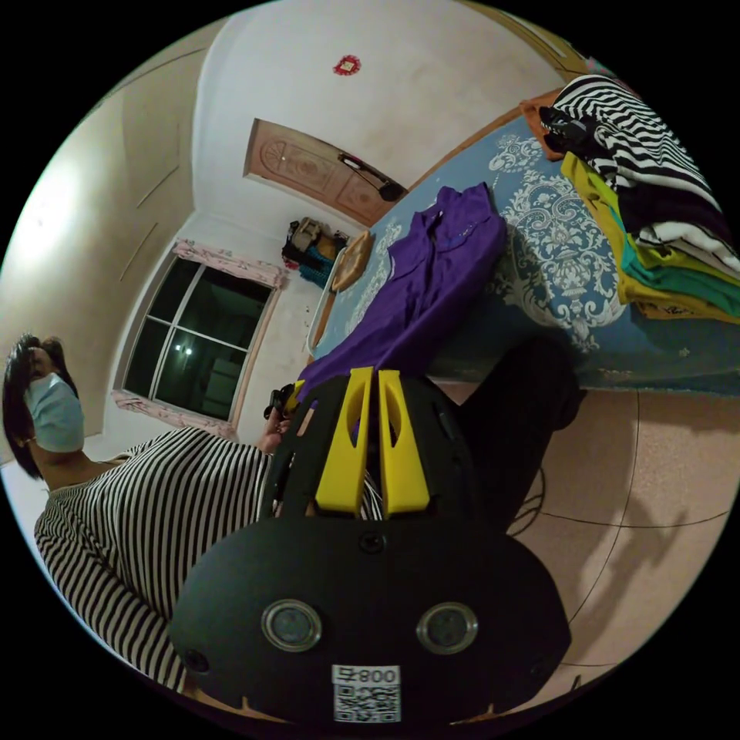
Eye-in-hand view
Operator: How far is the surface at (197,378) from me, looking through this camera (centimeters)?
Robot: 290.0 cm
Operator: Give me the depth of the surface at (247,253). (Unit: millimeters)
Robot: 3059 mm
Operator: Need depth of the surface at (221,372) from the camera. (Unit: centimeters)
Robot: 309.9 cm
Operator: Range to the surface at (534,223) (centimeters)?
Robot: 32.0 cm
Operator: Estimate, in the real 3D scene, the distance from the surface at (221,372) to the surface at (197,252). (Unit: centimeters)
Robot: 213.5 cm
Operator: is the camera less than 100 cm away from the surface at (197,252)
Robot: No
